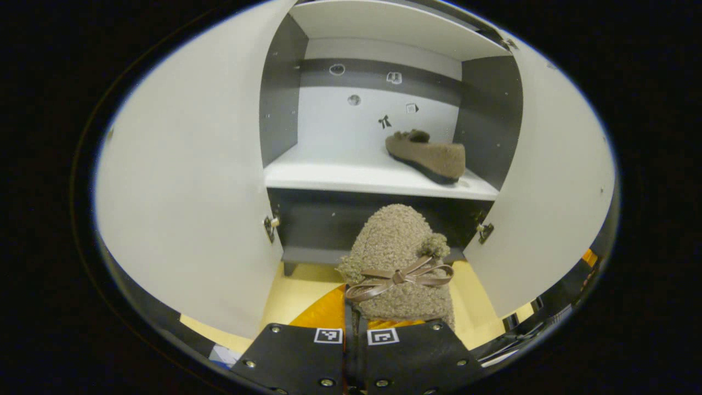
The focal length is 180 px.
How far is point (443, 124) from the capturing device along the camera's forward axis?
1.278 feet

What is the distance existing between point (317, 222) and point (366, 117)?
314mm

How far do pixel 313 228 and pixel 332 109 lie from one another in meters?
0.327

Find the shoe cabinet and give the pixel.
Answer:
[378, 180]

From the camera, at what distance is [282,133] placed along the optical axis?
30.3 cm

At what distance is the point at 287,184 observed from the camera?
0.766 feet

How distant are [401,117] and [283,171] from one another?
1.070 feet

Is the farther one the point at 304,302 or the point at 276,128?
the point at 304,302

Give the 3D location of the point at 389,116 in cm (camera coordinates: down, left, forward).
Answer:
(-23.1, -9.2, 38.7)

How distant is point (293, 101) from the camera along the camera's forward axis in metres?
0.321

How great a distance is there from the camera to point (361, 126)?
404 mm

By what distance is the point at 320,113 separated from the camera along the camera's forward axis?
383mm

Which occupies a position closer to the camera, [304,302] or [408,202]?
[304,302]

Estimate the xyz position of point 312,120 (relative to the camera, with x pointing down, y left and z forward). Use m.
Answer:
(-0.221, 0.100, 0.392)

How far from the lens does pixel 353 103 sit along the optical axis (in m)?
0.368

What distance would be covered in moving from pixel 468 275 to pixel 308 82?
68.7 cm

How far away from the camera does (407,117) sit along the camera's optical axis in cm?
38.6

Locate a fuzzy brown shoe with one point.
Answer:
[403,269]
